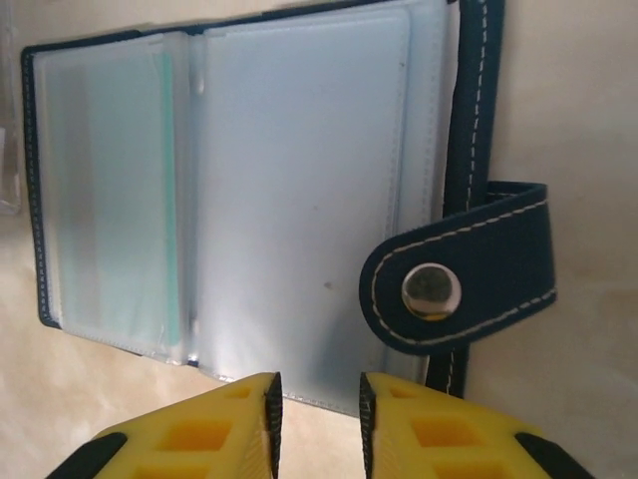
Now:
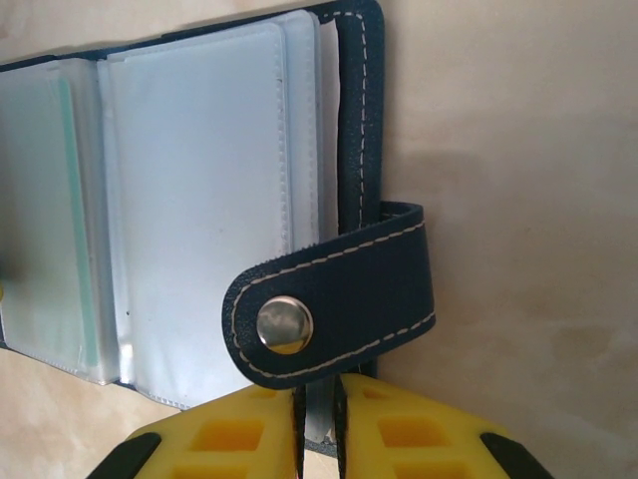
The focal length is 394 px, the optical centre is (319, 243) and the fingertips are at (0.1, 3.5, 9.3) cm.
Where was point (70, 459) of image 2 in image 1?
[96, 418]
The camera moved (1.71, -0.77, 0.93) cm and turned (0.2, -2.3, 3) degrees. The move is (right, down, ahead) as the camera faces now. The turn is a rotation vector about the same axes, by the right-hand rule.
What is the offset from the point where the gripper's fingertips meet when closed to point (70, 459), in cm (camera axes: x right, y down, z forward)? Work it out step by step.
In image 1: (96, 418)
Lens distortion: small
With the camera's turn undone = (96, 418) rotated by (-0.2, 2.3, -3) degrees = (125, 427)
Shift in x = 125 − 70 = 55 px
Pixels from centre = 125 − 319 = -194 px
Depth = (focal length × move right − pixels from centre × move ahead) / shift = (394 × 1.71 − (-194) × 0.93) / 55 = (673.74 − (-180.42)) / 55 = 854.16 / 55 = 15.5 cm
Right of the camera = (x − centre x) × depth / focal length = (70 − 319) × 15.5 / 394 = -9.8 cm
Down from the camera = (y − centre y) × depth / focal length = (459 − 243) × 15.5 / 394 = 8.5 cm
From the fingertips = (right, down, depth) − fingertips = (-9.8, 8.5, 15.5) − (0.1, 3.5, 9.3) = (-9.9, 5.0, 6.2) cm
Would the fingertips close on that exact spot? no
